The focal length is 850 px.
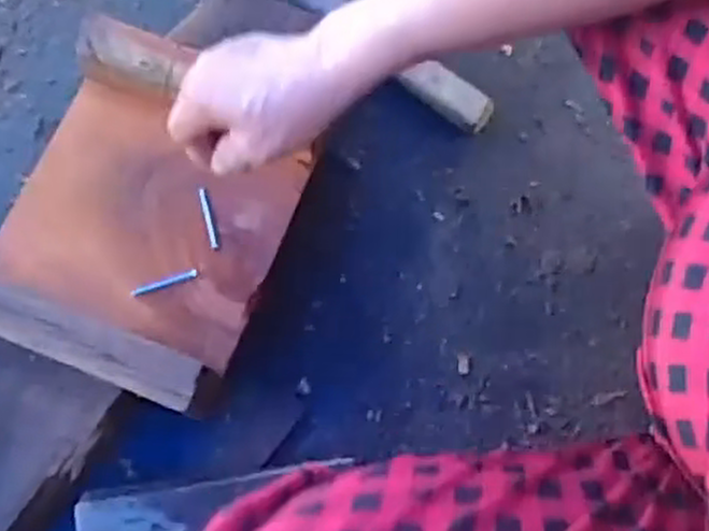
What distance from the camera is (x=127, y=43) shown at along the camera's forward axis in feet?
1.997

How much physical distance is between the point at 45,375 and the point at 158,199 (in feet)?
0.500

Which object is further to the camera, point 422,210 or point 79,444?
point 422,210

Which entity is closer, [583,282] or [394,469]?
[394,469]

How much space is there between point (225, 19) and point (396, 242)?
0.232 meters

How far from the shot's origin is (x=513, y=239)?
0.705 m

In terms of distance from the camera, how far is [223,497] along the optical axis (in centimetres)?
60.2

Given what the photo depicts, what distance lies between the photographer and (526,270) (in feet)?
2.281

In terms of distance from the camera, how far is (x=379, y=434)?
2.161 ft

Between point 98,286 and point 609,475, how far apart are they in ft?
1.330

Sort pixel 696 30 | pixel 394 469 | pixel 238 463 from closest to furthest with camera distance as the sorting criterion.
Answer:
pixel 394 469 < pixel 696 30 < pixel 238 463

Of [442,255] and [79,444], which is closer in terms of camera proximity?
[79,444]

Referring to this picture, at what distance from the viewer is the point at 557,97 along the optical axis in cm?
72.7

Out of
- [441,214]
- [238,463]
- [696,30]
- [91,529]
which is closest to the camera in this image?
[696,30]

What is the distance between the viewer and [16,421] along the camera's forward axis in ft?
2.040

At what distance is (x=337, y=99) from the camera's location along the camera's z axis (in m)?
0.438

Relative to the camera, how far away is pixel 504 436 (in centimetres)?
65.5

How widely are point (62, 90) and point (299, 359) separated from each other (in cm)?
30.8

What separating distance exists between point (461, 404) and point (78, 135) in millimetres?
360

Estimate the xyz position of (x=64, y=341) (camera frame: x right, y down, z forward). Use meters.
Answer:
(-0.191, 0.050, 0.568)

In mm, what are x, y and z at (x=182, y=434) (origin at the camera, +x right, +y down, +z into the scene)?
(-129, 127, 644)

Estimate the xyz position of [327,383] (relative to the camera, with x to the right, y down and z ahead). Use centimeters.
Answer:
(-2.1, 9.2, 66.4)

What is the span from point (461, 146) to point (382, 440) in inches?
10.04
